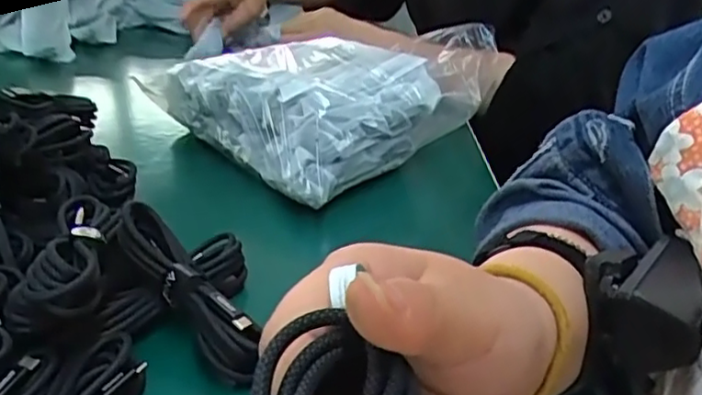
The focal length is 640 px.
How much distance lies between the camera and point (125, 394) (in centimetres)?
28.3

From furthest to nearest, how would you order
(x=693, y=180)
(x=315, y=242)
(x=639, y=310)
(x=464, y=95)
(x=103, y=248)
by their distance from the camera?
(x=464, y=95) > (x=315, y=242) > (x=103, y=248) > (x=693, y=180) > (x=639, y=310)

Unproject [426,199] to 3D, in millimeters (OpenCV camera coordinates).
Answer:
(66, 2, 557)

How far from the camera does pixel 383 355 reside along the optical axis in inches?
5.70

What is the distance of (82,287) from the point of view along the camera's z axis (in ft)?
0.913

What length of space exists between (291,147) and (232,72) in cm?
9.6

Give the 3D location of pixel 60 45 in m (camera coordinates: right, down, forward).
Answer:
(-0.348, -0.182, 0.765)

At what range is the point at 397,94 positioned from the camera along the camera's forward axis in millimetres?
502

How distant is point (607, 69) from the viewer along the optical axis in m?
0.613

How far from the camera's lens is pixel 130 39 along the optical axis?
86.2 cm

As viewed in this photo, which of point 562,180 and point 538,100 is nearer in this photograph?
point 562,180

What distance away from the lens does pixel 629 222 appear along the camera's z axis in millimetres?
309

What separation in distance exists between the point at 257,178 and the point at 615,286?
11.63 inches

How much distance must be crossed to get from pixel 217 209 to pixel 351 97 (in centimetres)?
13.9

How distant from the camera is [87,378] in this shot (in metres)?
0.297

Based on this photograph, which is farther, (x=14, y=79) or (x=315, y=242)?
(x=14, y=79)

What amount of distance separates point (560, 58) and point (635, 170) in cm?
32.7

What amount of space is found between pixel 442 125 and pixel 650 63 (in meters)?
0.244

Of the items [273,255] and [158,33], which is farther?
[158,33]

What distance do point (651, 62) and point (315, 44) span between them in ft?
0.976

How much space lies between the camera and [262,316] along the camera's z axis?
0.529 meters

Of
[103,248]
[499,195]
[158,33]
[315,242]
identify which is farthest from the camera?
[158,33]

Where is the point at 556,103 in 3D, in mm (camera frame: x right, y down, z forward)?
(191, -88, 594)
